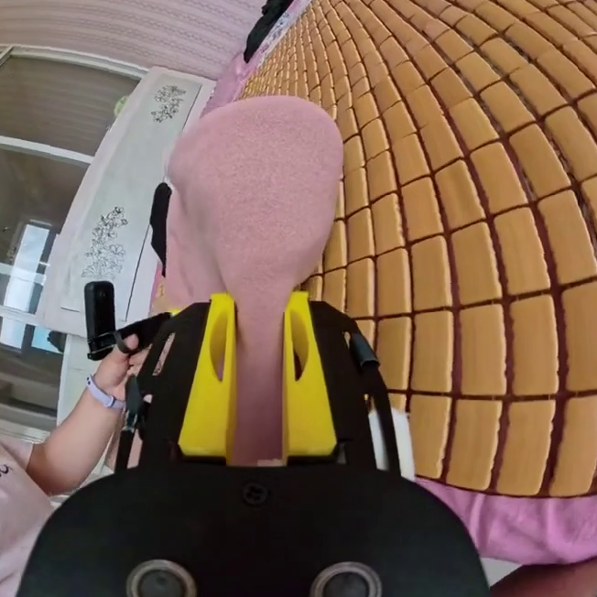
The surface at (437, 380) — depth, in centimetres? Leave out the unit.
14.9
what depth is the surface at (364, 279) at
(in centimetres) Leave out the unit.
21.4
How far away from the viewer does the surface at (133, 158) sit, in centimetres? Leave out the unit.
126.7
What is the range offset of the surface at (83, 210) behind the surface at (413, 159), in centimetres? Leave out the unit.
89.9
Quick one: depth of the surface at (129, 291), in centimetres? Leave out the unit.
122.6
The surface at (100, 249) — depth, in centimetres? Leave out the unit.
114.1
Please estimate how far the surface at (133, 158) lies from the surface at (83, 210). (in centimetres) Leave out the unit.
47.1
